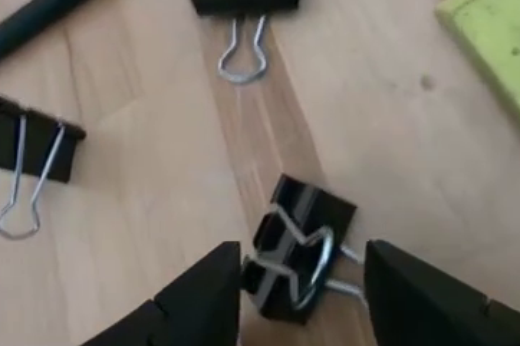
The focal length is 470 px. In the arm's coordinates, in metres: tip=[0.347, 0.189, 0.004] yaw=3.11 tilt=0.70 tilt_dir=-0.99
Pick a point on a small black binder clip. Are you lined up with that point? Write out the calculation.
Small black binder clip: pixel (303, 227)
Where the gripper would land if lowered vertically: (307, 259)
Gap right in the picture: about 0.000 m
Gap up in the picture: about 0.008 m
Picture right, in the arm's axes = (cos(yaw), sin(yaw)) = (cos(3.11), sin(3.11)) = (-1.000, 0.032)
Picture up, in the arm's axes = (-sin(yaw), cos(yaw)) = (-0.032, -1.000)
Move = gap right * picture right + gap up * picture up = 0.000 * (-1.000, 0.032) + 0.008 * (-0.032, -1.000) = (0.000, -0.008) m
Goal = tip + move = (0.347, 0.189) + (0.000, -0.008) = (0.347, 0.181) m
Distance to move = sqrt(0.000^2 + (-0.008)^2) = 0.008 m
Lined up (within 0.02 m)? 0.008 < 0.02, so yes
